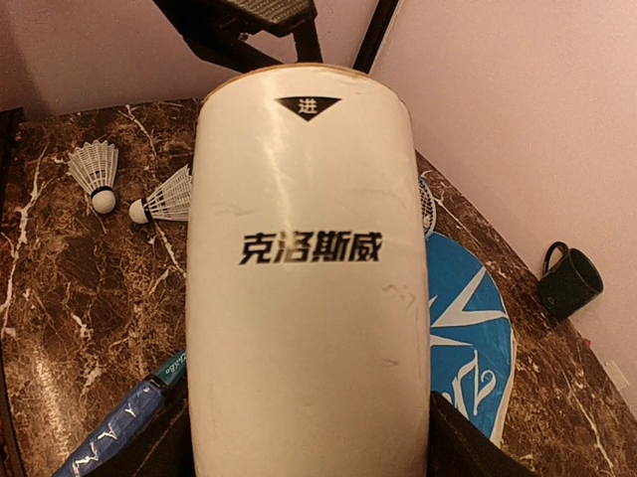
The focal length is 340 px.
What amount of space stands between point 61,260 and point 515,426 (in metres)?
0.514

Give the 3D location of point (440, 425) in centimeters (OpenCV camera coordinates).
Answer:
(3.4, 4.9, 7.5)

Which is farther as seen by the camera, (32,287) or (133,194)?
(133,194)

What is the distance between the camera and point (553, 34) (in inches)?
15.57

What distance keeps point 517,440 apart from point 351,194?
0.389 meters

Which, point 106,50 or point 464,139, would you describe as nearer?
point 106,50

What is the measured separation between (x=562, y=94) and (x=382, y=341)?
59.8cm

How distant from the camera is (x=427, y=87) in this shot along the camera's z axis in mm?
632

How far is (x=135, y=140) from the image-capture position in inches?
16.90

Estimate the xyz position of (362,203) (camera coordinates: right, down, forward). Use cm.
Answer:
(1.0, -0.7, 6.3)

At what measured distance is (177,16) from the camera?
0.132 metres

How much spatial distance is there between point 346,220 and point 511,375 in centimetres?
35.9

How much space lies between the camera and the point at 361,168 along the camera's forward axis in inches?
2.50

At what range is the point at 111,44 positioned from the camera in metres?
0.428

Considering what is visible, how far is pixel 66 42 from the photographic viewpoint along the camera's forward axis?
378mm

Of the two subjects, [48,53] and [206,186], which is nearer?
[206,186]

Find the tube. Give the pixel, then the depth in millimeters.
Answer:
[310, 299], 59 millimeters

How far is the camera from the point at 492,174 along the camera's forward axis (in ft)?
1.847
